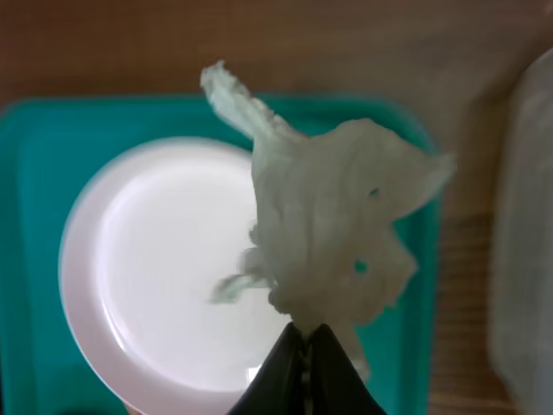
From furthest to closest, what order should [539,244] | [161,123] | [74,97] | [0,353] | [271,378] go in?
[0,353] → [74,97] → [161,123] → [539,244] → [271,378]

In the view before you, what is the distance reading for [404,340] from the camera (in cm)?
22.5

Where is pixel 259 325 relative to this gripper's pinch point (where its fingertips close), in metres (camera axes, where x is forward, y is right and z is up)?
(0.150, -0.018, -0.042)

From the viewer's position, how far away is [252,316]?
24.5 centimetres

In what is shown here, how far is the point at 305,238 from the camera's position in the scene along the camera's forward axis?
0.353ft

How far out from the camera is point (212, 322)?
0.253 meters

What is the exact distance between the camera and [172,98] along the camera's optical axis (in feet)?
0.776

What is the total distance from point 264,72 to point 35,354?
0.905ft

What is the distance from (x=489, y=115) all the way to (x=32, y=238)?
0.321 metres

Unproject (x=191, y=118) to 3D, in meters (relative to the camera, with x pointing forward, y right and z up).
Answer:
(0.241, -0.053, 0.056)

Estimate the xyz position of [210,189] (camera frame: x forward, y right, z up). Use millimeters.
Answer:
(238, -41, 11)

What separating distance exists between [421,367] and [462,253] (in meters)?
0.075

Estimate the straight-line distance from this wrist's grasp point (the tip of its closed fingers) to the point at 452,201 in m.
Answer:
0.155

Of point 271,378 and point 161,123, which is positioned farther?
point 161,123

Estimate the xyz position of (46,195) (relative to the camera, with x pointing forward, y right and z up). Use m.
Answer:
(0.283, -0.165, 0.009)

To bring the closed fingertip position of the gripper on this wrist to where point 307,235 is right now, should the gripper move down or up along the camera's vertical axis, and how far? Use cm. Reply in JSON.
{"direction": "up", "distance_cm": 2.6}

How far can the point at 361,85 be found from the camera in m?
0.218

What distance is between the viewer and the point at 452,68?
0.670ft

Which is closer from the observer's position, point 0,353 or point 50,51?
point 50,51

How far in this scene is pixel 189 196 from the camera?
0.243m

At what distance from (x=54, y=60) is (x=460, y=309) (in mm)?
317

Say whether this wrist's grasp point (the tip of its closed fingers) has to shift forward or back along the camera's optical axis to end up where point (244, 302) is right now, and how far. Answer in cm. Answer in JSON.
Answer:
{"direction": "forward", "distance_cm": 15.1}

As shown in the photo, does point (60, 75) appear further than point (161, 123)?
Yes

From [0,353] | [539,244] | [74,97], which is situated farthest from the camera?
[0,353]

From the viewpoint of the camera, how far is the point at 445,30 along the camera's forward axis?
0.666 feet

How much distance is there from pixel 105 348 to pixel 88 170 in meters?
0.124

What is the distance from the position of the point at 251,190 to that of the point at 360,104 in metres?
0.081
